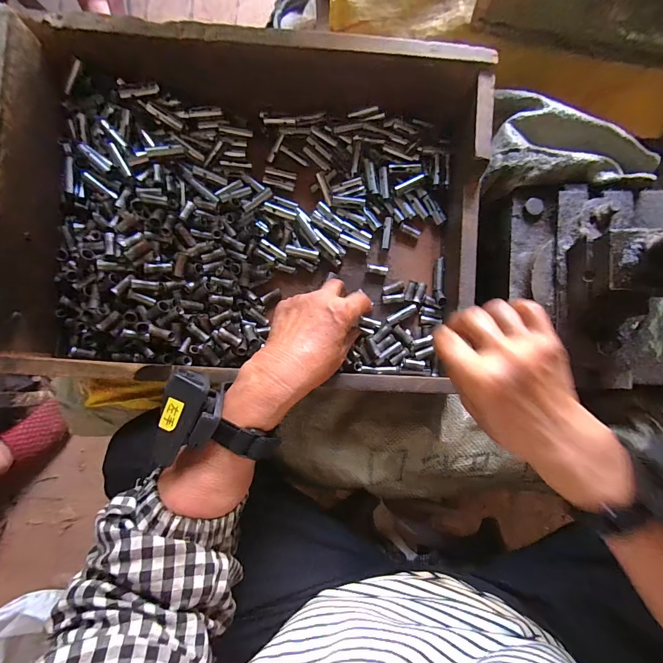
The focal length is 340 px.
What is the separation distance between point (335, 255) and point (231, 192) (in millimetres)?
136

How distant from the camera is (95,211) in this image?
0.37m

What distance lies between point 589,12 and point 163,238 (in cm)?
53.2

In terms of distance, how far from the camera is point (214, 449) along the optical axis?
0.901 feet

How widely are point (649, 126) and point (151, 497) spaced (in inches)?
33.88

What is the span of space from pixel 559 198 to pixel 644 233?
0.10m

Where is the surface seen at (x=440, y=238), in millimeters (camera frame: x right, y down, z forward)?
(132, -109, 411)

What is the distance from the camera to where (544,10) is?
41.2 centimetres

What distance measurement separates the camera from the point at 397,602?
284 mm

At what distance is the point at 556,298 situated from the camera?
0.34 meters

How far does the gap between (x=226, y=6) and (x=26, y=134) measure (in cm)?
88.5

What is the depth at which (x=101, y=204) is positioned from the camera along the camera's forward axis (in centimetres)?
36.5

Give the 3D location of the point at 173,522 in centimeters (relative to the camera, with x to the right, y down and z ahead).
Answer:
(-12.3, 15.0, 26.1)

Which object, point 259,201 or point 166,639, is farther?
point 259,201

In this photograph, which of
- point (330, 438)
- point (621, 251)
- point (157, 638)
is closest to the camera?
point (157, 638)

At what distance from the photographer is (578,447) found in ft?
0.73

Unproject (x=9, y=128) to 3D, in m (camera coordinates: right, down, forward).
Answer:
(-0.282, -0.177, 0.329)

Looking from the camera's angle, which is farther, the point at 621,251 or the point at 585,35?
the point at 585,35

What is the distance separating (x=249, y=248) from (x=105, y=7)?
3.161ft

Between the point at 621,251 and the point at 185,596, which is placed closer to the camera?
the point at 185,596

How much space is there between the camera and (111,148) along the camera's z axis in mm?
369

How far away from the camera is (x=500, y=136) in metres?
0.39

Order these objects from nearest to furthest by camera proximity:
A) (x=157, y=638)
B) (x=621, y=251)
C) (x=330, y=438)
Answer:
(x=157, y=638), (x=621, y=251), (x=330, y=438)
